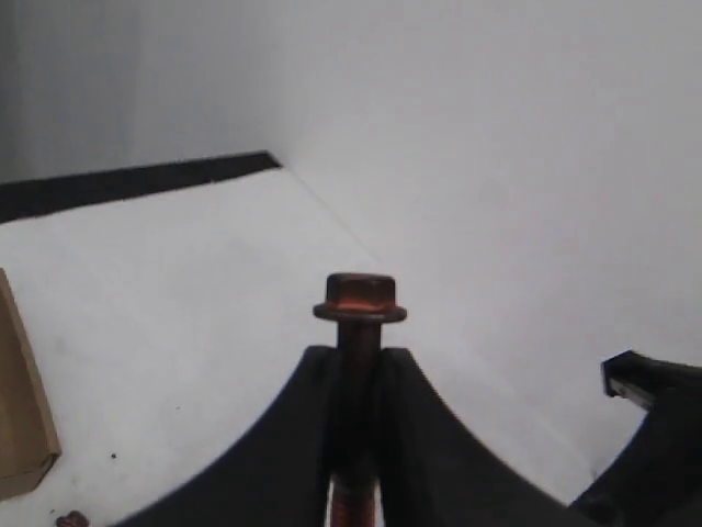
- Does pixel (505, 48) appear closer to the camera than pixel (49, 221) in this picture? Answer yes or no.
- no
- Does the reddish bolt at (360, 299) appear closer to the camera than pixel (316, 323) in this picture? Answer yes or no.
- yes
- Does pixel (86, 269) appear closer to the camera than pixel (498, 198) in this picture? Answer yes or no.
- yes
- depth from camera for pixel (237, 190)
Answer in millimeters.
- approx. 710 mm
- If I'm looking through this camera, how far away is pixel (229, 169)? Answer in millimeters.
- approx. 738 mm
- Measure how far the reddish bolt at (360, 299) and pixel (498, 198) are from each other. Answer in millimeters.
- approx. 582 mm
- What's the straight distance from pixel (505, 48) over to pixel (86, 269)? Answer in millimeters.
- approx. 487 mm
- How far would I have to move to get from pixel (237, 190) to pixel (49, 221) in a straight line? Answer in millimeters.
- approx. 250 mm
